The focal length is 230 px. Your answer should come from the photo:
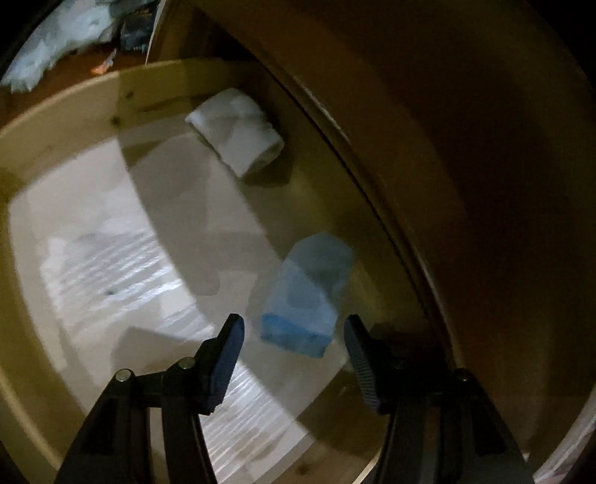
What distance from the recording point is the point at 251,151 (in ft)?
0.57

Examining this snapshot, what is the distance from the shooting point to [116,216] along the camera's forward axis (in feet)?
0.45

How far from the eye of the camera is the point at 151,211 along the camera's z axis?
6.09 inches

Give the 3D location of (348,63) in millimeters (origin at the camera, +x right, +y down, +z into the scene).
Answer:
(16, -55, 47)

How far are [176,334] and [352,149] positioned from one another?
158mm

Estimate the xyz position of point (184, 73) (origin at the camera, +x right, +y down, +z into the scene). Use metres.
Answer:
(-0.098, -0.164, 0.138)

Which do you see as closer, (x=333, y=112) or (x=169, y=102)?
(x=333, y=112)

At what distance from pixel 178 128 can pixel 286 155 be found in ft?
0.38

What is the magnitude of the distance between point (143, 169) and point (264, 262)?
0.452ft

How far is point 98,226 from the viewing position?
0.418ft

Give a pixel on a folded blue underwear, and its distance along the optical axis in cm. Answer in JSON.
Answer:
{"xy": [306, 294], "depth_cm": 16.6}

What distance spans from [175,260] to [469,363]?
0.19 metres

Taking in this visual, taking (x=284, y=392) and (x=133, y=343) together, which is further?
(x=284, y=392)

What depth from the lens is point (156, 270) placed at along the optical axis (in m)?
0.15

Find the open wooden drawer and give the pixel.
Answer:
(56,112)

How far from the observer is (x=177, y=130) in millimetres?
180

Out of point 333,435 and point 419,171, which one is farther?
point 333,435

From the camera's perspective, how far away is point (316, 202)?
22.6 cm

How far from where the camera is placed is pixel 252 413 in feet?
0.50
